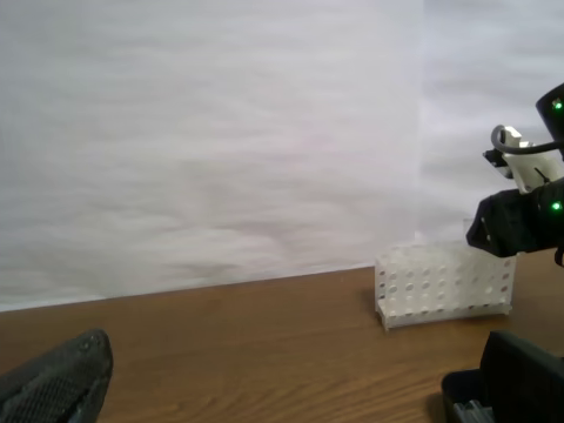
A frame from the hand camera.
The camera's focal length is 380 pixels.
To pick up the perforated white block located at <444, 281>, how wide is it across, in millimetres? About 104 millimetres.
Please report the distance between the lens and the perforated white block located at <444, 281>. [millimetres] About 508 millimetres.
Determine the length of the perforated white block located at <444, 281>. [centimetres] About 18.9 centimetres.
